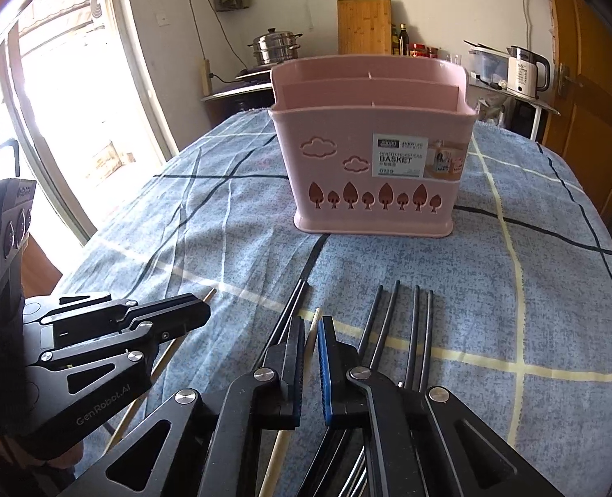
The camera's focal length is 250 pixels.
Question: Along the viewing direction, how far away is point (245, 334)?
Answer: Depth: 6.3 inches.

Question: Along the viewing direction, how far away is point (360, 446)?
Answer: Depth: 4.0 inches.

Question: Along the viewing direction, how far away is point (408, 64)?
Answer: Depth: 6.6 inches.

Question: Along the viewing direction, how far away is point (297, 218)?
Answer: Depth: 9.0 inches.

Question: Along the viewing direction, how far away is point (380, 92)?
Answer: Depth: 6.3 inches.

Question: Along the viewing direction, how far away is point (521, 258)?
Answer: Depth: 6.2 inches.

